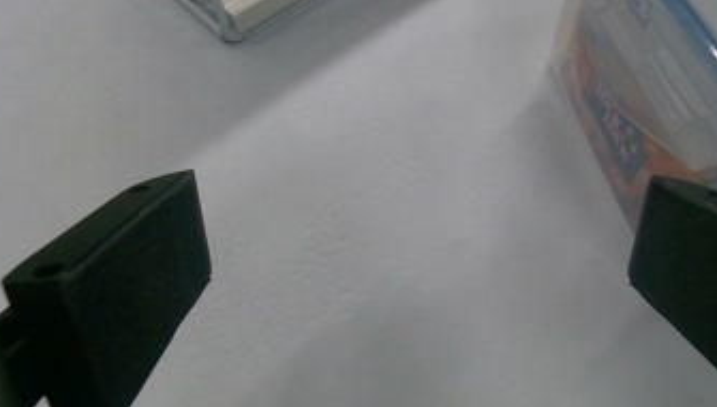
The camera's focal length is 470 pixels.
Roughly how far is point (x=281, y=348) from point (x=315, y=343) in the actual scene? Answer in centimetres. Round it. 1 centimetre.
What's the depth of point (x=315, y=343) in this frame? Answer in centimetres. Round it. 14 centimetres.
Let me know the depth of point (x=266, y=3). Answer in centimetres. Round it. 20 centimetres.
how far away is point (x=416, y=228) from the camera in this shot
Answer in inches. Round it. 6 inches.
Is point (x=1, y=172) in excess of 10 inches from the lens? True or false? False.
